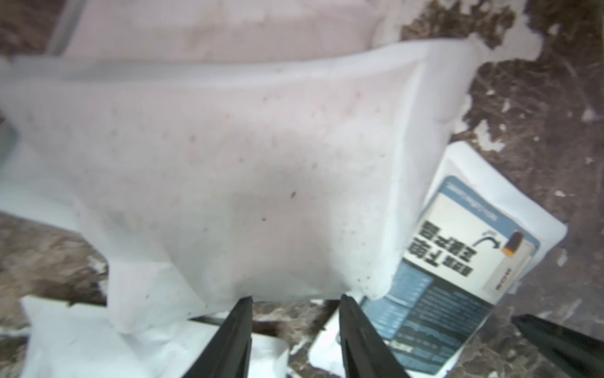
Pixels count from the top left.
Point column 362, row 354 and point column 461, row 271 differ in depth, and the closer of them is point column 362, row 354.
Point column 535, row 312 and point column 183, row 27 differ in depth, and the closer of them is point column 183, row 27.
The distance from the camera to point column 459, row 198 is 9.8 cm.
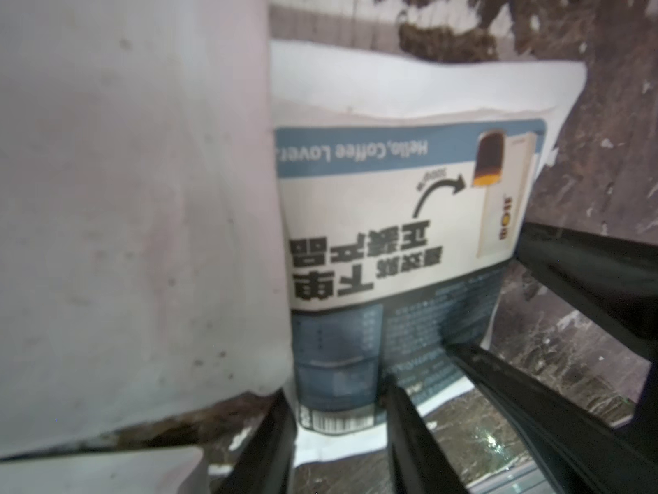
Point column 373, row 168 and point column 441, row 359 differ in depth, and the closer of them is point column 373, row 168.
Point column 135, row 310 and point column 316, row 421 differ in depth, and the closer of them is point column 135, row 310.
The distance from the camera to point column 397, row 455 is 8.1 cm.
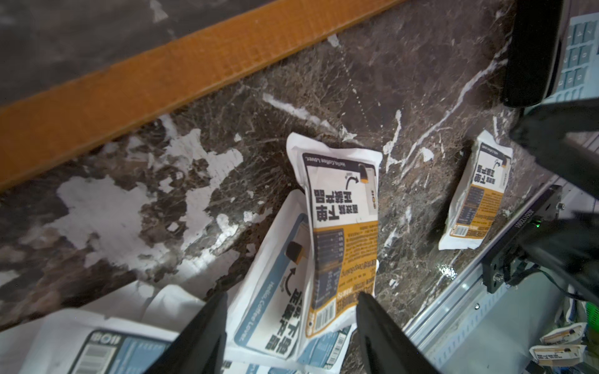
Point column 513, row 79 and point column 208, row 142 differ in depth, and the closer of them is point column 208, row 142.
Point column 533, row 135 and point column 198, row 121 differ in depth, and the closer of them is point column 198, row 121.
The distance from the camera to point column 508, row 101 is 22.1 cm.
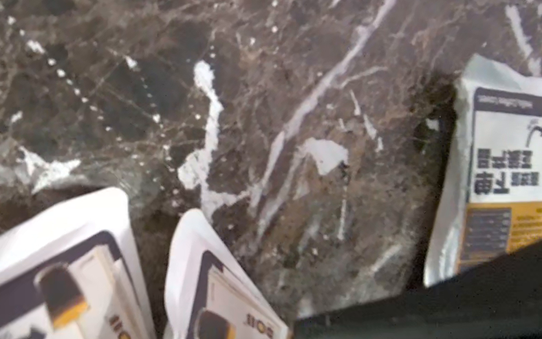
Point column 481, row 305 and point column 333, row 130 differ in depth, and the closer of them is point column 481, row 305.
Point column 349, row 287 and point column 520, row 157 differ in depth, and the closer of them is point column 349, row 287.
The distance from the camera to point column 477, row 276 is 12.0 cm.
